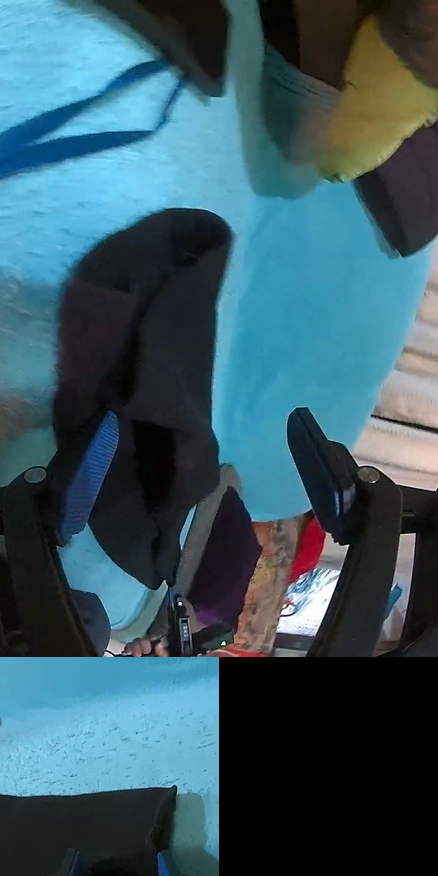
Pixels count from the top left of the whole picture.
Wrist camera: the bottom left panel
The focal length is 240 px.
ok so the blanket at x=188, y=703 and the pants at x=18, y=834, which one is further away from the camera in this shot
the blanket
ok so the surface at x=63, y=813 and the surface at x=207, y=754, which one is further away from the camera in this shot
the surface at x=207, y=754
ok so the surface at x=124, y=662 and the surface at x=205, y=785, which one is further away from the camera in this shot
the surface at x=124, y=662
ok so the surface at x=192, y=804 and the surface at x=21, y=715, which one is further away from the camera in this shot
the surface at x=21, y=715
